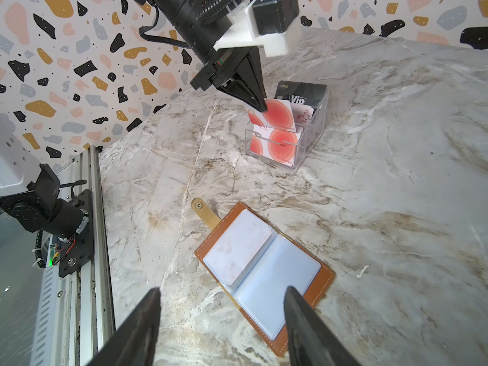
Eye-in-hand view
(1) how far from the red circle at 278,115 are the gripper tips right now
A) 273 millimetres
B) 556 millimetres
Solution: A)
